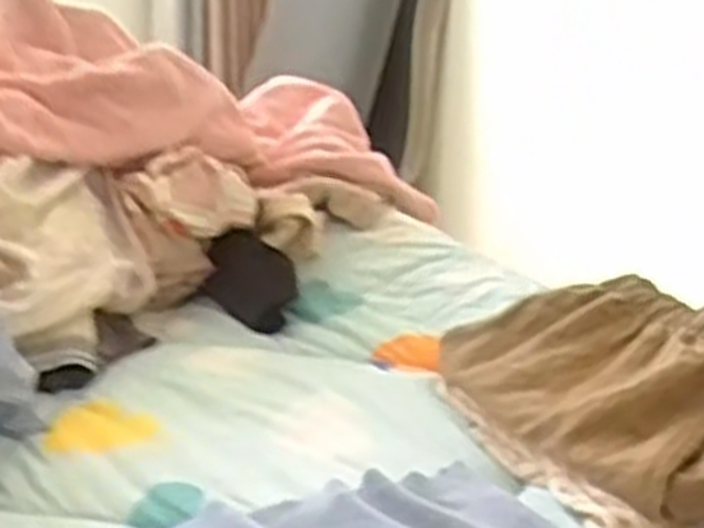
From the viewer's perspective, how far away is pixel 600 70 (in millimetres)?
2160

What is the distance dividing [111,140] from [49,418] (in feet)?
1.08

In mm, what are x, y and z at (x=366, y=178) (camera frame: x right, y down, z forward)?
(18, -97, 1283)

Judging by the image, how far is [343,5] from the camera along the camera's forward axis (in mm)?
2418

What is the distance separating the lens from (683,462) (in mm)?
754

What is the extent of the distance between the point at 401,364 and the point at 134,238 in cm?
28.7

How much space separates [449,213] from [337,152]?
1465 mm

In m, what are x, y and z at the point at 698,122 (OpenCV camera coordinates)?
(0.634, -0.260, 1.998)

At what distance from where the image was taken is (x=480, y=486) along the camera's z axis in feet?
2.55

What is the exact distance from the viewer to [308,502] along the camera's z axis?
2.468 ft

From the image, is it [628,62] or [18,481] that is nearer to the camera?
[18,481]

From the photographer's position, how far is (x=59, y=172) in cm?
108.9

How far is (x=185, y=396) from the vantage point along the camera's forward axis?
0.92 metres

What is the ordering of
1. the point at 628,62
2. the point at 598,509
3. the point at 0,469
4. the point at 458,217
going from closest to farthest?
the point at 598,509 → the point at 0,469 → the point at 628,62 → the point at 458,217

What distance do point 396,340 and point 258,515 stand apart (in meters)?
0.32

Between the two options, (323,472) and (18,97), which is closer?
(323,472)

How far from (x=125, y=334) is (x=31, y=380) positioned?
0.16m

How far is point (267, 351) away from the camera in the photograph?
1.02 m

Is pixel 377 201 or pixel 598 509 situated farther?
pixel 377 201

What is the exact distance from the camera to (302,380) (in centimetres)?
95.2

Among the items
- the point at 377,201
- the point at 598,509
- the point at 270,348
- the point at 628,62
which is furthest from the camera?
the point at 628,62

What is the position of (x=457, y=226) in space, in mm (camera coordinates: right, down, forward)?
(259, -90, 2716)

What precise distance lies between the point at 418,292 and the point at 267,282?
147mm
